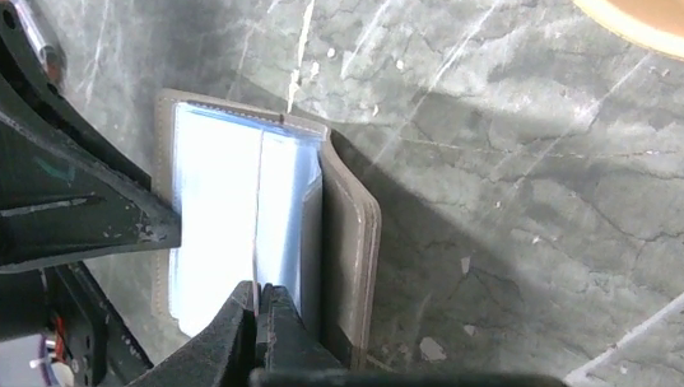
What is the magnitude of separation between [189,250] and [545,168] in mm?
143

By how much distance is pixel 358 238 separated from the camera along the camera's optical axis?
0.543 feet

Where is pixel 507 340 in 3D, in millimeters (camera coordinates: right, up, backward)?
(42, -38, -144)

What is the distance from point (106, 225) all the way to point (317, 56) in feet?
0.357

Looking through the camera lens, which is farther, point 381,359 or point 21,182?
point 21,182

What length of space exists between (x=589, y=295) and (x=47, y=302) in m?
0.387

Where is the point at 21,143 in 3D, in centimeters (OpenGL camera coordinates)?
(-12.3, 1.9, -20.1)

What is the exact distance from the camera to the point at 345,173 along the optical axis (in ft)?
0.560

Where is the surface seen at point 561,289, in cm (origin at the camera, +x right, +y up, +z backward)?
(5.0, -2.3, -13.3)

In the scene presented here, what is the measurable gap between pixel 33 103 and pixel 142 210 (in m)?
0.062

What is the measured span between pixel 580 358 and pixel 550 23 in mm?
76

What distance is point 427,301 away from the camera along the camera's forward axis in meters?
0.161

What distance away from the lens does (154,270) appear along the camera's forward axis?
0.962 feet

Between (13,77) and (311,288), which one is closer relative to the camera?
(311,288)

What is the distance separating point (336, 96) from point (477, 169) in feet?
0.183

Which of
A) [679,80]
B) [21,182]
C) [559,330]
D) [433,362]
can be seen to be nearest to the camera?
[679,80]

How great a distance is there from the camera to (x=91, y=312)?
36.0 centimetres

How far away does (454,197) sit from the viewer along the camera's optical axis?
15.2 cm

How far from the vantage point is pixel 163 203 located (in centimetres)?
22.2

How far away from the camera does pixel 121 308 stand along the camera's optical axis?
337mm

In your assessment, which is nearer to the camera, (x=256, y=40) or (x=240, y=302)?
(x=240, y=302)

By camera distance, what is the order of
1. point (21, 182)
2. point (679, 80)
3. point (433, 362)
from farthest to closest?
1. point (21, 182)
2. point (433, 362)
3. point (679, 80)

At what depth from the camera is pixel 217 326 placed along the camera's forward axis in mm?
108
